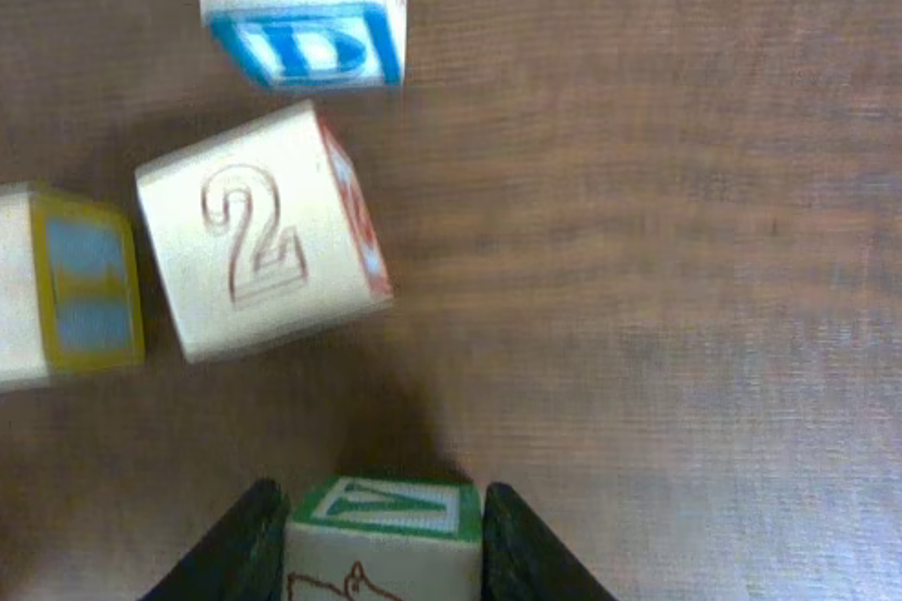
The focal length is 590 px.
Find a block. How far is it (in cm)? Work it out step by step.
Location: (272, 270)
Opposite edges: (226, 133), (292, 331)
Size in the image = sqrt((292 - 226)^2 + (331 - 133)^2) = 209 px
Real size ≈ 3.2 cm
Depth = focal length * real size / size in the image = 590 * 3.2 / 209 = 9.0 cm
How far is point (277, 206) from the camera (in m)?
0.09
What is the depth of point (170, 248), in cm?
9.1
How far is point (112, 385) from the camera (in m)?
0.12
